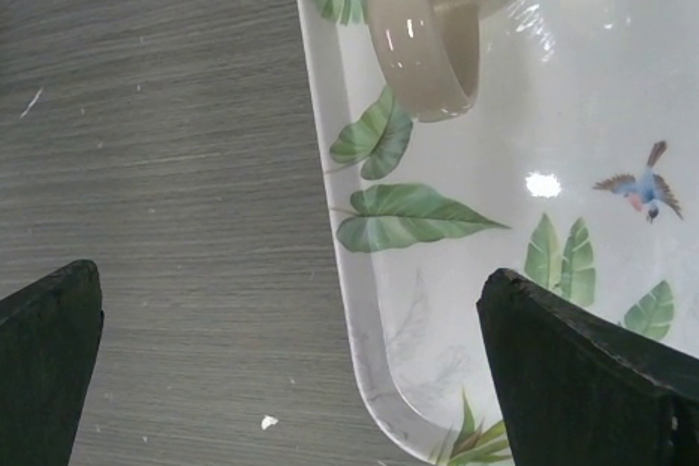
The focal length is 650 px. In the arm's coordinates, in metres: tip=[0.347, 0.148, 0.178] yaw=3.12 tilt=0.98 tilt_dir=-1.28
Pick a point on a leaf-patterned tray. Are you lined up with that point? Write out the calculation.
Leaf-patterned tray: at (686, 165)
Where the gripper would land, going straight down: (442, 254)
Offset right in the picture ≈ 0.096 m
Offset up in the picture ≈ 0.036 m
Picture right, in the arm's axes = (cos(yaw), sin(yaw)) = (cos(3.12), sin(3.12)) = (-1.000, 0.022)
Picture up, in the arm's axes = (-sin(yaw), cos(yaw)) = (-0.022, -1.000)
Move = offset right * picture right + offset up * picture up = 0.096 * (-1.000, 0.022) + 0.036 * (-0.022, -1.000) = (-0.097, -0.034) m
Goal = tip + move = (0.347, 0.148) + (-0.097, -0.034) = (0.250, 0.114) m
Distance to move = sqrt((-0.097)^2 + (-0.034)^2) = 0.103 m
Lined up (within 0.02 m)? 0.103 >= 0.02, so no
